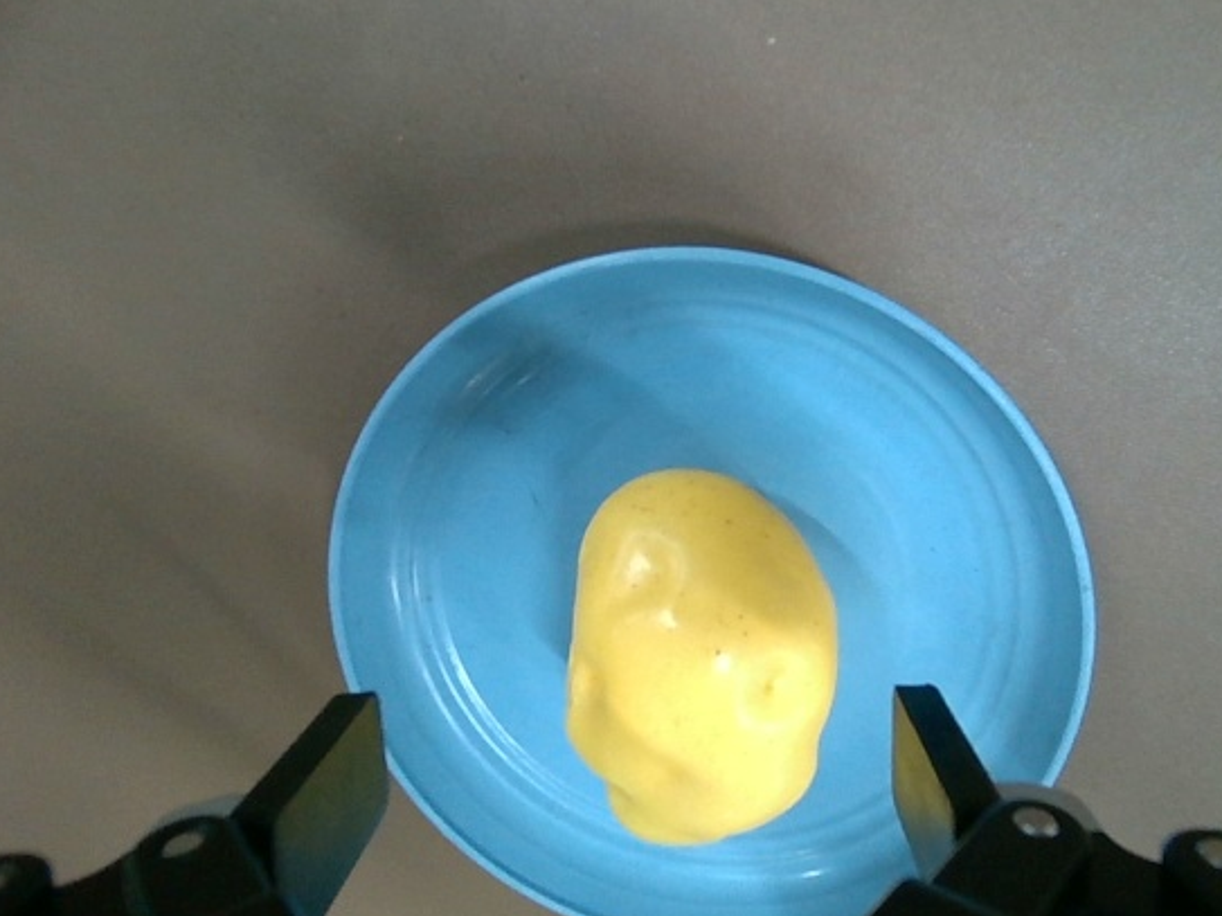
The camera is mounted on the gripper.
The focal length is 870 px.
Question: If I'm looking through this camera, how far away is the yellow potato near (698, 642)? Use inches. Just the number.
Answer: 7.5

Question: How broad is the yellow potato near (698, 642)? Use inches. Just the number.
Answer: 2.4

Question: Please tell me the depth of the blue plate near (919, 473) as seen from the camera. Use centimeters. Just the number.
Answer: 21.7

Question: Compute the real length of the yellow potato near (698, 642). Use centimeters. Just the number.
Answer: 8.7

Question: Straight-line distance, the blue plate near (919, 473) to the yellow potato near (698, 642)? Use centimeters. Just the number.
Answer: 7.1

